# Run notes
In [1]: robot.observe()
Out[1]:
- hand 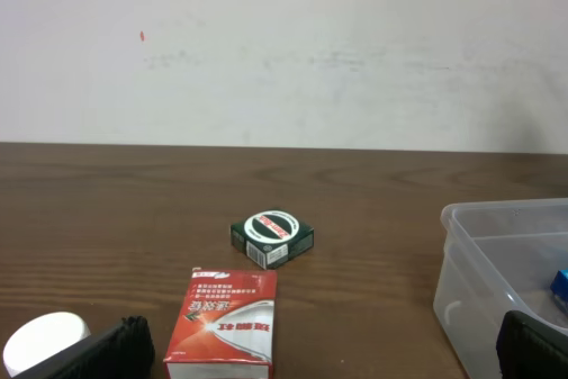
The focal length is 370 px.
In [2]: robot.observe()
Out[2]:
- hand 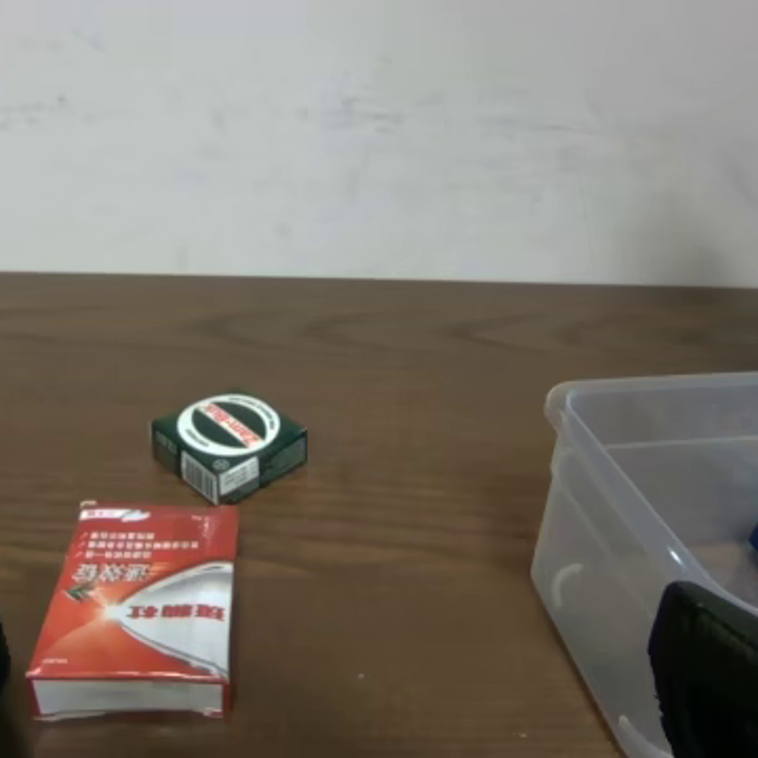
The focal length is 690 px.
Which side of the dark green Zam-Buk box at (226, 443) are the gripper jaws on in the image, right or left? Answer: right
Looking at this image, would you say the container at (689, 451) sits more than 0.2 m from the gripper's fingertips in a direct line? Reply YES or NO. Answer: YES
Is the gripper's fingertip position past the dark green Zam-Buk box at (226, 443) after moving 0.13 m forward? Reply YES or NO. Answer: NO
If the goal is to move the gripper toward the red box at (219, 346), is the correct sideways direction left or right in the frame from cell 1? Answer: left
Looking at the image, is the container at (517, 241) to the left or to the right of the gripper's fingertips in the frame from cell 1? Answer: right
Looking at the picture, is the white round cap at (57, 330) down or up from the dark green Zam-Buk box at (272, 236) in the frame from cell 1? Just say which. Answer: down
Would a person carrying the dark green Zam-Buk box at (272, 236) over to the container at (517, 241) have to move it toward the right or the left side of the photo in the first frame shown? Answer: right
